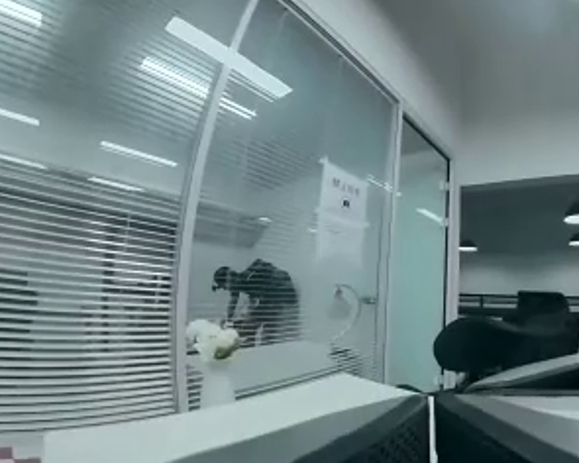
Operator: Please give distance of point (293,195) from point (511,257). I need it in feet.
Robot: 14.3
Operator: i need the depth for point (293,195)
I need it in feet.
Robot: 4.1
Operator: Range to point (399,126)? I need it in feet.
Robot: 5.6
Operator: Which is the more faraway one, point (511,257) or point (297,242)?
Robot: point (511,257)
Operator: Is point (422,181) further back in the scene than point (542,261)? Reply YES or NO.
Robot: NO
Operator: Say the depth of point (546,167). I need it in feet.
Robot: 5.3
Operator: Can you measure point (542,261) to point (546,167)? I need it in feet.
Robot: 9.9
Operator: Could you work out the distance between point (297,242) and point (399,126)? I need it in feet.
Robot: 3.4
